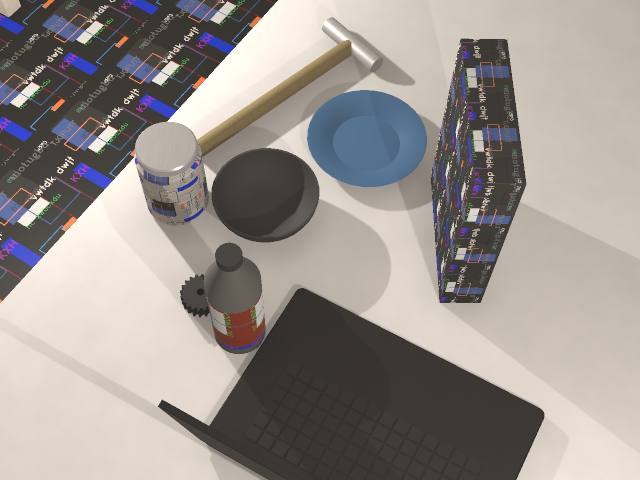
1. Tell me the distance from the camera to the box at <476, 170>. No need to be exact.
~0.95 meters.
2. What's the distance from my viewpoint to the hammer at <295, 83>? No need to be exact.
~1.34 meters.
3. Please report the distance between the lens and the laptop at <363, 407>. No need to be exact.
~1.10 meters.
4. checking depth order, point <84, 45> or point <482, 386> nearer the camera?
Point <482, 386>.
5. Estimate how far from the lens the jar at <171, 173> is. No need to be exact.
~1.13 meters.
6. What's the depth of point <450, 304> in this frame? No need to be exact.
~1.19 meters.
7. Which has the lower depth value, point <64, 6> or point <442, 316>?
Point <442, 316>.
